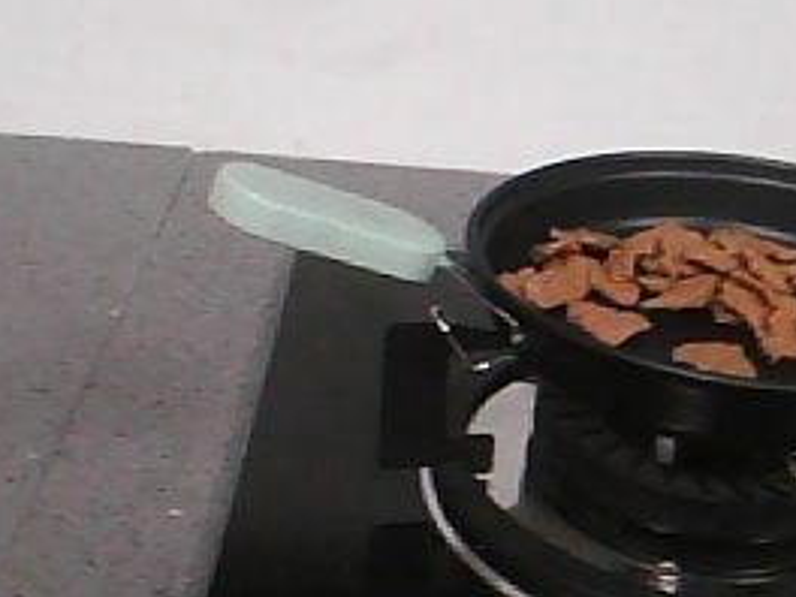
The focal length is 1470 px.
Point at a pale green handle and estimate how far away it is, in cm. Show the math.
Location: (278, 206)
Endpoints: (212, 185), (445, 259)
Size in pixels = √((445 − 212)² + (259 − 185)²) = 244 px
Physical size ≈ 6.4 cm
Depth = focal length × physical size / size in pixels = 1470 × 6.4 / 244 = 38.6 cm
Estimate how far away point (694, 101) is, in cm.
69.9
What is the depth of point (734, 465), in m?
0.422
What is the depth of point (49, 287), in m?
0.574
